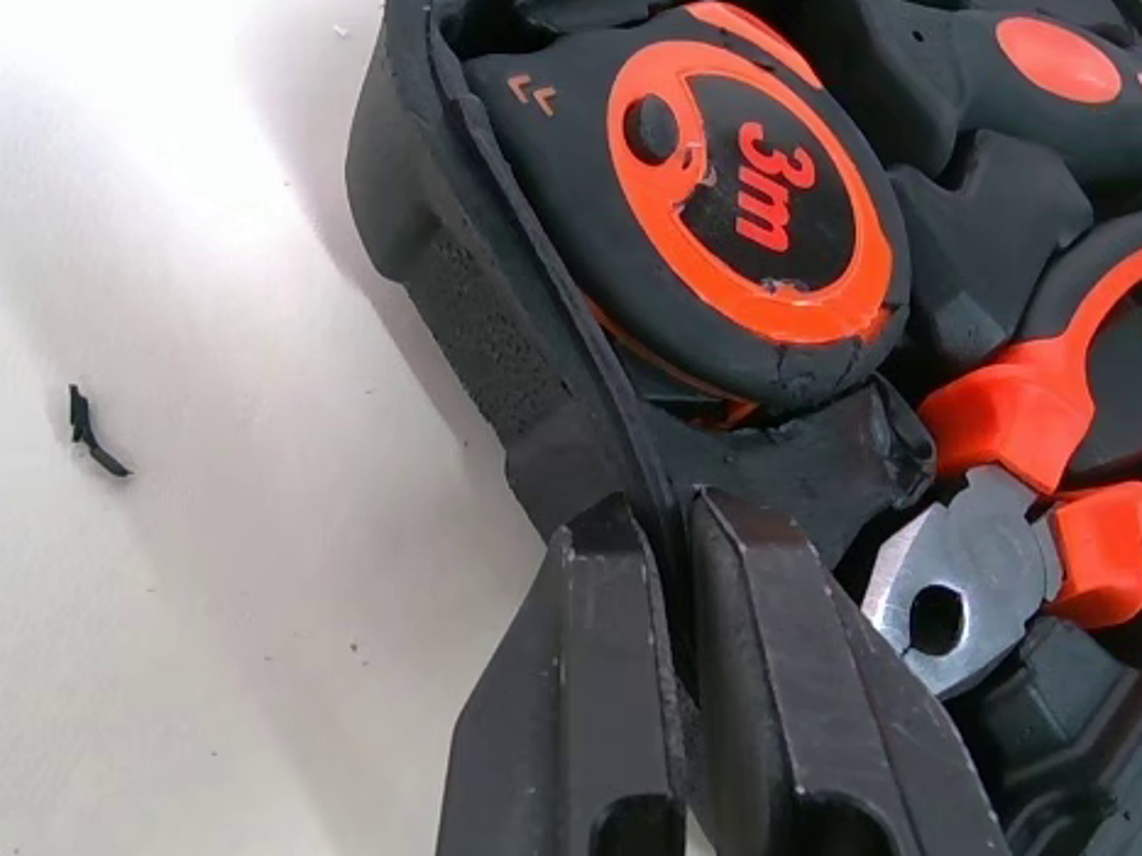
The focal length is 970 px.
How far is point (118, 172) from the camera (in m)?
0.115
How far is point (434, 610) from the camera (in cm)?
11.5
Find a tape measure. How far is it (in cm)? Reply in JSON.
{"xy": [715, 204], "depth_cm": 11.9}
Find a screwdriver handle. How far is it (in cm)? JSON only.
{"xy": [920, 74], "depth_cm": 15.1}
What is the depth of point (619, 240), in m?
0.109
